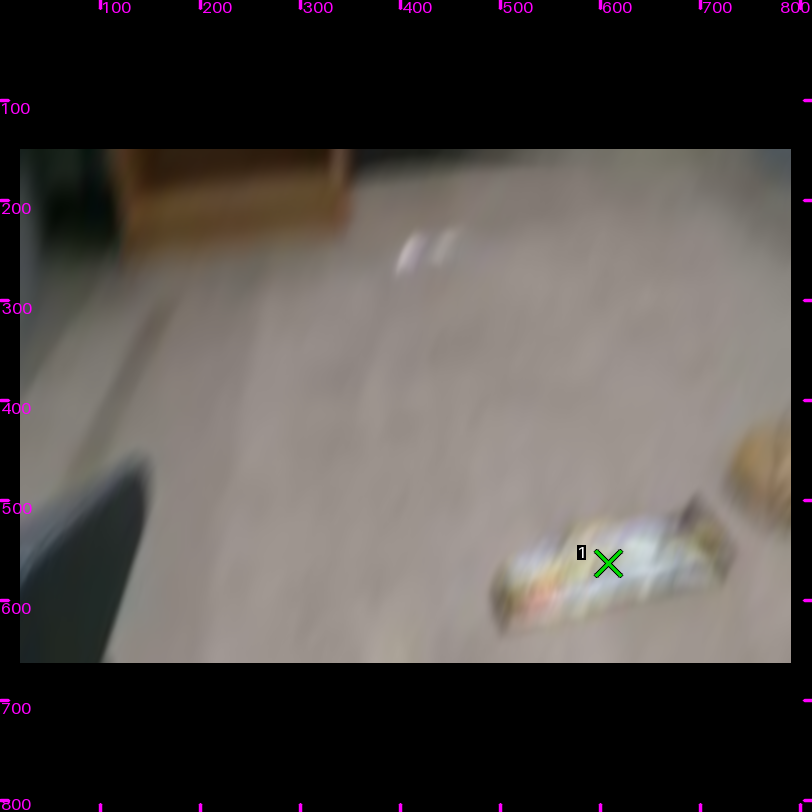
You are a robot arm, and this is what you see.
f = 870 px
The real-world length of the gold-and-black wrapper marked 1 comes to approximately 8.1 inches.
